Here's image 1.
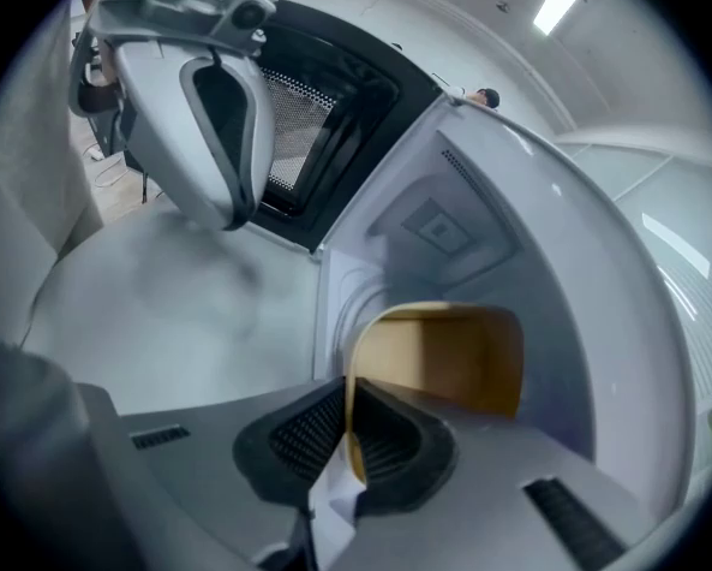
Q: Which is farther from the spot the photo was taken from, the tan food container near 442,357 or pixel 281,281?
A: Pixel 281,281.
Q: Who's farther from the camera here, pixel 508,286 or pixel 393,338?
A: Pixel 508,286.
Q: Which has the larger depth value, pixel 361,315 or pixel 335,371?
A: Pixel 361,315.
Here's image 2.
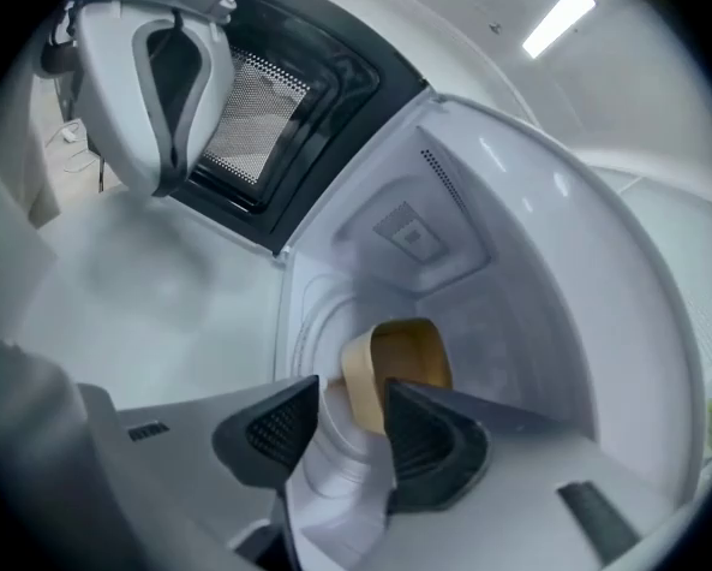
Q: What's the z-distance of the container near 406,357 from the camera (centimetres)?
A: 24.0 cm.
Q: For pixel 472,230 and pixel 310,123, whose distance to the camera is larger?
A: Pixel 472,230.
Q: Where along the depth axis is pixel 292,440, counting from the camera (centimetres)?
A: 6.7 cm.
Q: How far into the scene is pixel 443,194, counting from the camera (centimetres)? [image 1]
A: 18.4 cm.
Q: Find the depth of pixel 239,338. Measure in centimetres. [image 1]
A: 16.7 cm.
